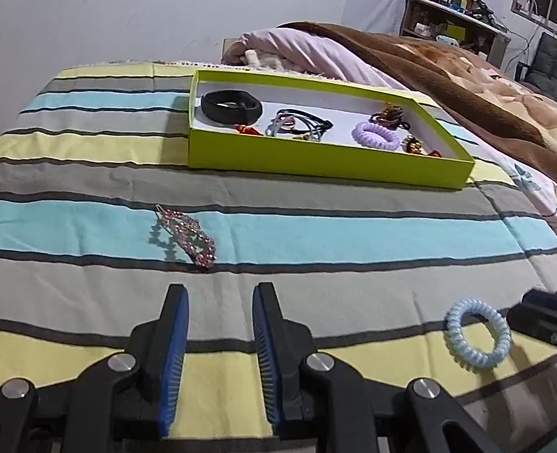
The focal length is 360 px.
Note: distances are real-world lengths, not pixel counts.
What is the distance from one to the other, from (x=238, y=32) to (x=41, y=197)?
1436 mm

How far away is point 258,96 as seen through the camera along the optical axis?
38.5cm

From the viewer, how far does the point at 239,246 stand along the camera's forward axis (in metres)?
0.220

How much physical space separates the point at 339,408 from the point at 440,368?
0.147m

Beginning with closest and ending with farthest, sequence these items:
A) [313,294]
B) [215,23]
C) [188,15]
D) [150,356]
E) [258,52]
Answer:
[150,356] < [313,294] < [258,52] < [188,15] < [215,23]

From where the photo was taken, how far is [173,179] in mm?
255

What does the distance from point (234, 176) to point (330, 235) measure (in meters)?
0.087

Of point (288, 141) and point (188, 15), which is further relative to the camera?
point (188, 15)

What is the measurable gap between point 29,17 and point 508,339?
1.339 meters

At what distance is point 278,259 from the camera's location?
0.719 ft

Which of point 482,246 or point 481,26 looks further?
point 481,26

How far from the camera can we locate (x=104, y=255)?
0.189 meters

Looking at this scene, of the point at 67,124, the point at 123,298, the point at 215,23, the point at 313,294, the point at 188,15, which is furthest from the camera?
the point at 215,23

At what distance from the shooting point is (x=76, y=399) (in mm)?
60

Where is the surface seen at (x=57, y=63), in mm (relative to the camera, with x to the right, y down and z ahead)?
(-747, -566, 955)

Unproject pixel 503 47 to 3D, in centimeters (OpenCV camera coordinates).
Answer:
(162.6, -116.2, 186.4)

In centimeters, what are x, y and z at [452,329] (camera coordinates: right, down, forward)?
(11.1, 6.5, 19.7)

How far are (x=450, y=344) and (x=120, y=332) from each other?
0.622ft

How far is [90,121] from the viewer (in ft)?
0.969

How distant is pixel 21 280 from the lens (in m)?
0.160

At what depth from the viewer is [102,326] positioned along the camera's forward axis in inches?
6.18

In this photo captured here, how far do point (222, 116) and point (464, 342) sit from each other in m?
0.277

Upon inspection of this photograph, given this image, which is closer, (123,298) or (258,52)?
(123,298)
